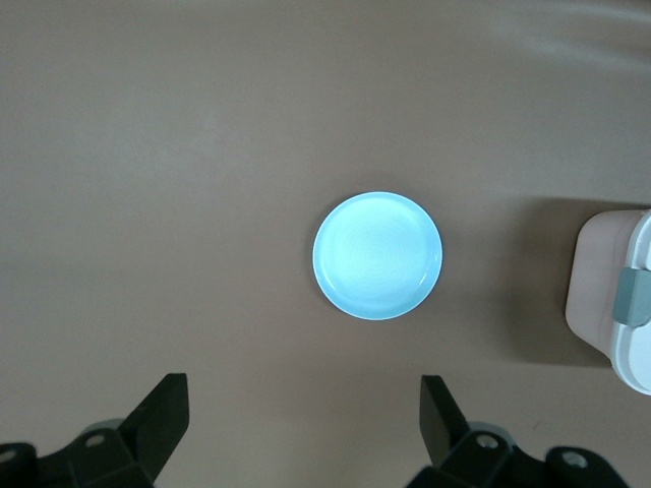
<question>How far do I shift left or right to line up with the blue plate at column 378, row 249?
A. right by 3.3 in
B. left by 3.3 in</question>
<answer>A</answer>
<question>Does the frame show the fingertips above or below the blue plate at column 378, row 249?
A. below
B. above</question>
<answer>A</answer>
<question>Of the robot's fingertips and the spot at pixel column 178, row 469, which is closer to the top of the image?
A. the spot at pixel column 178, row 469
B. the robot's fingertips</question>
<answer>B</answer>
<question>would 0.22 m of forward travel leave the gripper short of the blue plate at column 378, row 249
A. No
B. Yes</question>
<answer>B</answer>
